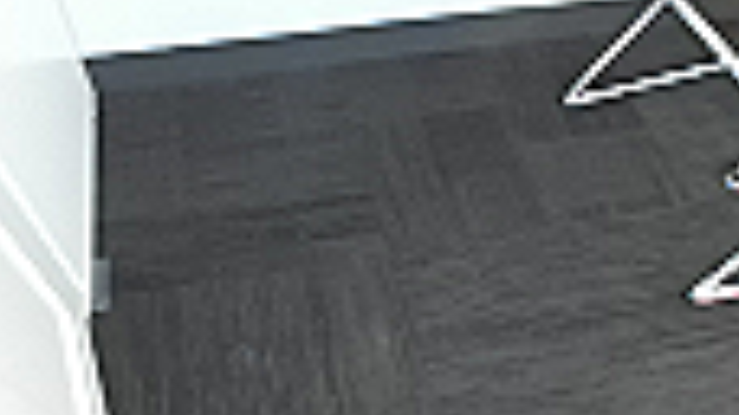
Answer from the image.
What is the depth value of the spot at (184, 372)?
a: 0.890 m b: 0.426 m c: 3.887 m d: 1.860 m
a
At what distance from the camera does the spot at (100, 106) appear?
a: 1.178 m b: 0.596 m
a
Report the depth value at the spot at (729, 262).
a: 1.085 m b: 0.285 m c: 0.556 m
a
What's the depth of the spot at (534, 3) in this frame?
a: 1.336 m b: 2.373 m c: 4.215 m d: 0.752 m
a
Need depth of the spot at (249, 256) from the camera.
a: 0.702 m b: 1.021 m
b
